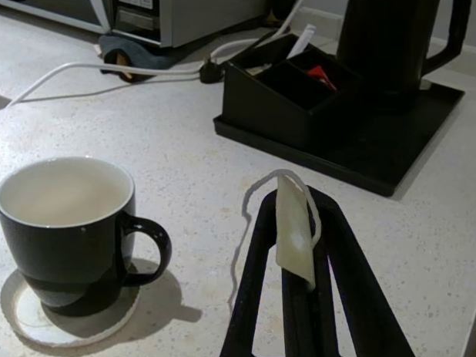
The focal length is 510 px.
- Given the black tray seen at (x=373, y=150) and the cup seen at (x=65, y=198), return the one farther from the camera. Format: JSON
- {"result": "black tray"}
- What's the z-distance of the round coaster from the camera (centimeters)? Format: JSON
- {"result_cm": 37.3}
- For my lab report, what is the width of the cup seen at (x=65, y=198) (centimeters)? Format: JSON
- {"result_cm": 9.1}
